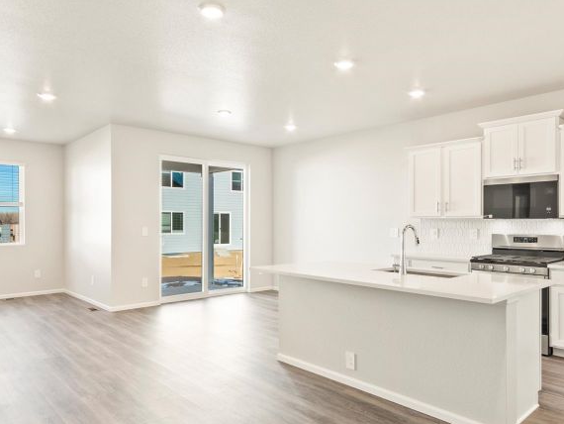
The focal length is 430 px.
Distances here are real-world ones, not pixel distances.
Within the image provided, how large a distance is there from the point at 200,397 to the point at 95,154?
4.66 m

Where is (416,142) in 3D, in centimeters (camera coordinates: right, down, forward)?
(180, -94, 573)

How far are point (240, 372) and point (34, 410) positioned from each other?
4.94 ft

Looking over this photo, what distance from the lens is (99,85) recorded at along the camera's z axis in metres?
4.41

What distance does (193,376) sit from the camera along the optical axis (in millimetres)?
3623

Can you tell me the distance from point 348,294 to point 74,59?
297 cm

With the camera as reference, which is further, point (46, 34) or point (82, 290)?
point (82, 290)

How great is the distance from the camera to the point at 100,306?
642 cm

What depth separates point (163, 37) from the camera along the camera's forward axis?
3217 mm

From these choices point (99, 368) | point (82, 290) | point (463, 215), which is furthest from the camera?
point (82, 290)

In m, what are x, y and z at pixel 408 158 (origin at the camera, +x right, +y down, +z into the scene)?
(1.66, -0.71, 5.60)

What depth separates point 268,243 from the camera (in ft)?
26.4

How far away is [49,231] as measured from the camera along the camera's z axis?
7.70m

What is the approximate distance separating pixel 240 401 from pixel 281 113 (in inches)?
139

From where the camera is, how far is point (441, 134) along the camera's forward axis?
17.9ft

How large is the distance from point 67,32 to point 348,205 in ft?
14.8

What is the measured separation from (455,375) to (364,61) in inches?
101

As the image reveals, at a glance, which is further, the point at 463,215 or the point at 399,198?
the point at 399,198

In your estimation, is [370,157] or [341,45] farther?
[370,157]

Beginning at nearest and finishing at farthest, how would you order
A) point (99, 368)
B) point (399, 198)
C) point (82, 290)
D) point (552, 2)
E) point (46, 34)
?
point (552, 2) → point (46, 34) → point (99, 368) → point (399, 198) → point (82, 290)

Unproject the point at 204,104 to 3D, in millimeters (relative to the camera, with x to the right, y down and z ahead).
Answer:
(-901, -1255, 5103)

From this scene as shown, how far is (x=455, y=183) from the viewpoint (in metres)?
5.00

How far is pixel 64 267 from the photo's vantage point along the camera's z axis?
783 cm
